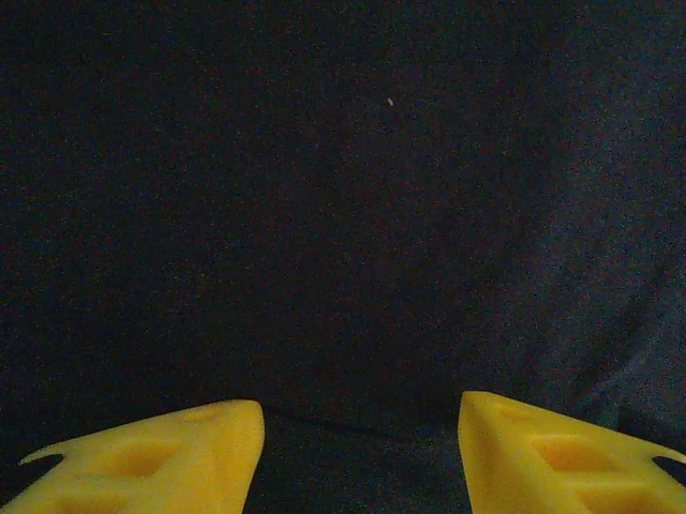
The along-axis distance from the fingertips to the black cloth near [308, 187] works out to 1 inch.
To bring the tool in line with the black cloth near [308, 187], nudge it left.
